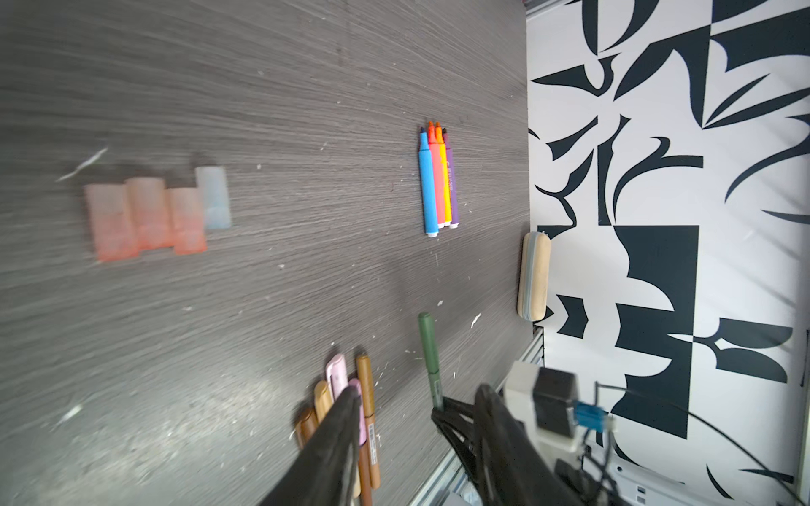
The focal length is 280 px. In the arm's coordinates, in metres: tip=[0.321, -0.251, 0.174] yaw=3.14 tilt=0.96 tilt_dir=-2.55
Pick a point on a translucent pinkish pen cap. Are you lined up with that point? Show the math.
Translucent pinkish pen cap: pixel (108, 203)
Where the gripper would land if lowered vertically: (233, 322)
Gap right in the image ≈ -0.061 m
Gap up in the image ≈ 0.070 m
Image right, in the arm's axes = (cos(yaw), sin(yaw)) = (cos(3.14), sin(3.14)) = (-1.000, 0.002)
Image up, in the arm's axes = (-sin(yaw), cos(yaw)) = (-0.002, -1.000)
Move = gap right * image right + gap up * image up = -0.061 * (-1.000, 0.002) + 0.070 * (-0.002, -1.000) = (0.061, -0.070) m
New position = tip + move = (0.321, -0.251) + (0.061, -0.070) = (0.382, -0.321) m
Length of the move = sqrt(0.061^2 + (-0.070)^2) = 0.093 m
Lined up (within 0.02 m)? 0.093 >= 0.02, so no
